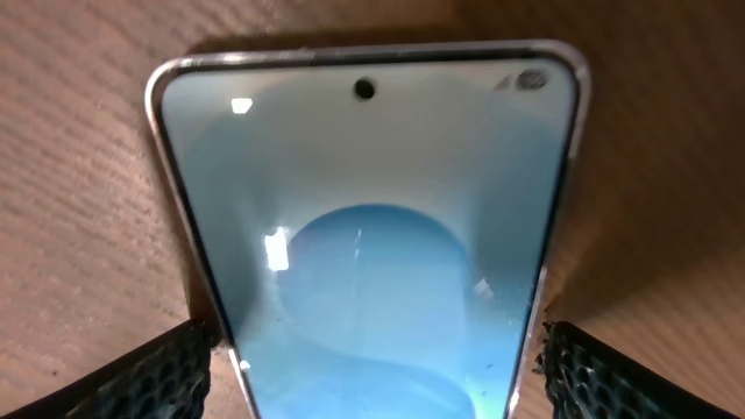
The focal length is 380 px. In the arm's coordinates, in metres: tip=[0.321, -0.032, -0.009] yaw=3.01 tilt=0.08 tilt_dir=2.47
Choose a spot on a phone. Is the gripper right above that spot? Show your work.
Phone: pixel (368, 162)
Spot straight below the gripper: (372, 344)
Offset right in the image ≈ -0.001 m
Offset up in the image ≈ 0.050 m
Image right, in the arm's axes = (cos(yaw), sin(yaw)) = (cos(3.01), sin(3.01)) = (-0.991, 0.131)
Image up, in the arm's axes = (-sin(yaw), cos(yaw)) = (-0.131, -0.991)
Move = offset right * image right + offset up * image up = -0.001 * (-0.991, 0.131) + 0.050 * (-0.131, -0.991) = (-0.006, -0.050) m
Goal = tip + move = (0.321, -0.032) + (-0.006, -0.050) = (0.315, -0.082) m
Distance to move = sqrt((-0.006)^2 + (-0.050)^2) = 0.050 m
Lined up (within 0.02 m)? 0.050 >= 0.02, so no
